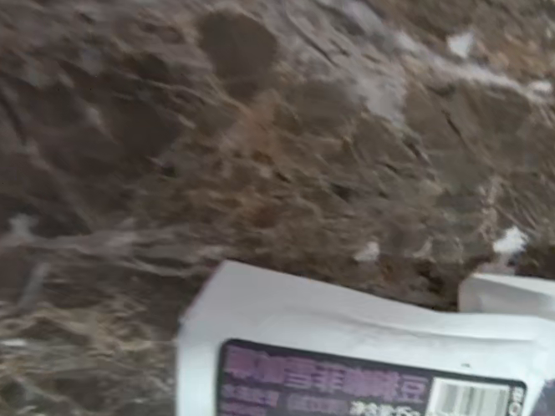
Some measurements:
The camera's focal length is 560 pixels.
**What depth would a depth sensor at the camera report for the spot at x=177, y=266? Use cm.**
14.8

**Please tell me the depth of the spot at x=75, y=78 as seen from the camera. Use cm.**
14.2

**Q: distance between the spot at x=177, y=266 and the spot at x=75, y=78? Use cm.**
4.2

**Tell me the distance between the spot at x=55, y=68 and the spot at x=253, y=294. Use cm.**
5.8

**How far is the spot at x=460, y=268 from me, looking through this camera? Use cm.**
14.5

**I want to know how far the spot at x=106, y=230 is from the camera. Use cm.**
14.7

